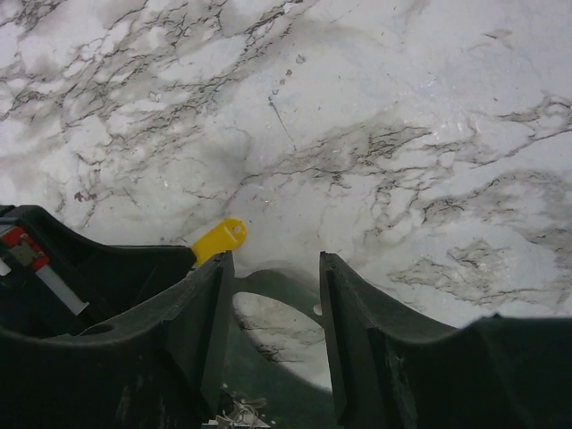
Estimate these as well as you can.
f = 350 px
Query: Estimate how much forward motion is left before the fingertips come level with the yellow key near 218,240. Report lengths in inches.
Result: 3.1 inches
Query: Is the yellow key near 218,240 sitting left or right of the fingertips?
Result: Left
